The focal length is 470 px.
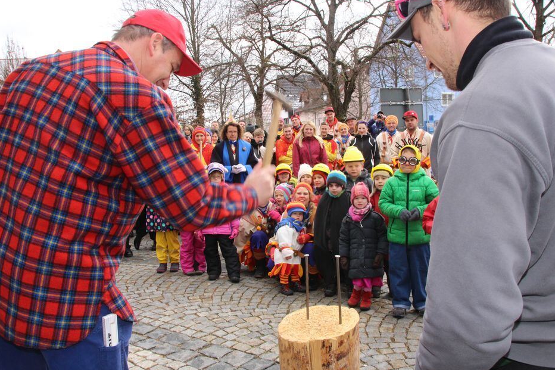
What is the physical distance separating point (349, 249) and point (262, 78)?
15306 millimetres

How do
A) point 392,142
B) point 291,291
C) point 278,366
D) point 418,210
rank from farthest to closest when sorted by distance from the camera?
1. point 392,142
2. point 291,291
3. point 418,210
4. point 278,366

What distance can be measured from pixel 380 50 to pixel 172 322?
1603cm

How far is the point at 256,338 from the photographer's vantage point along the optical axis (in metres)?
4.32

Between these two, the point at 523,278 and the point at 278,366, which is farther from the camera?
the point at 278,366

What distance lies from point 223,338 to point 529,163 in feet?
12.4

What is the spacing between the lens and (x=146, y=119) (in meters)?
1.58

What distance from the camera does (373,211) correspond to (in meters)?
5.26

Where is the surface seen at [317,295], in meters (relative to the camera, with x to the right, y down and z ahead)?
(0.49, 1.34, 5.68)

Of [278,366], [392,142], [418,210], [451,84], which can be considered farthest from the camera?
[392,142]

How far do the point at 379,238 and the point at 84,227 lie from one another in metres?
4.00

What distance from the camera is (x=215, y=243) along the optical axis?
6426mm

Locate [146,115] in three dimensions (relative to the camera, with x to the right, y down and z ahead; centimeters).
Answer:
(-44, -23, 158)

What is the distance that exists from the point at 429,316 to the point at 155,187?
38.3 inches

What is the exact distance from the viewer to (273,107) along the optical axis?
91.4 inches

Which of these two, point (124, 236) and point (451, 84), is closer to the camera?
point (451, 84)

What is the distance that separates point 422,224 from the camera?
4810 mm

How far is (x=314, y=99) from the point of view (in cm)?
2058

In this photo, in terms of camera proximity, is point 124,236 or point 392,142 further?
point 392,142

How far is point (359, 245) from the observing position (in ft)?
16.8

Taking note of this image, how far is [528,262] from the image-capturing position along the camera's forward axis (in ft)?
3.53

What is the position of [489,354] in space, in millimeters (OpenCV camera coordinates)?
(495, 395, 1086)

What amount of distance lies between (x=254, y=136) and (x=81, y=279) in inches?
349
